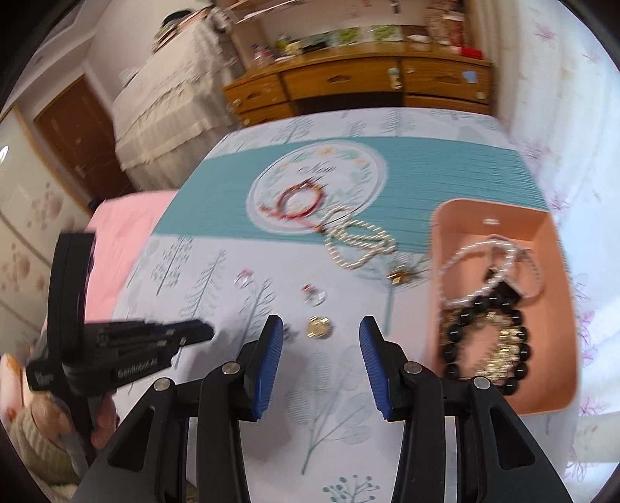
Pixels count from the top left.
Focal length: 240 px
Now determine: the spot at pixel (257,295) or the spot at pixel (214,176), which is farther from the camera?
A. the spot at pixel (214,176) B. the spot at pixel (257,295)

A

Give me the direct distance from the spot at pixel (331,435) to the spot at pixel (402,104).
A. 1572 mm B. 712 mm C. 2335 mm D. 1058 mm

D

Farther one, the spot at pixel (402,104) or the spot at pixel (474,160)?
A. the spot at pixel (402,104) B. the spot at pixel (474,160)

A

The spot at pixel (301,415) from the spot at pixel (257,295), distance?
A. 85 mm B. 130 mm

B

Which sits in front relative to the camera, the spot at pixel (288,65) or the spot at pixel (331,435)?
A. the spot at pixel (288,65) B. the spot at pixel (331,435)

B

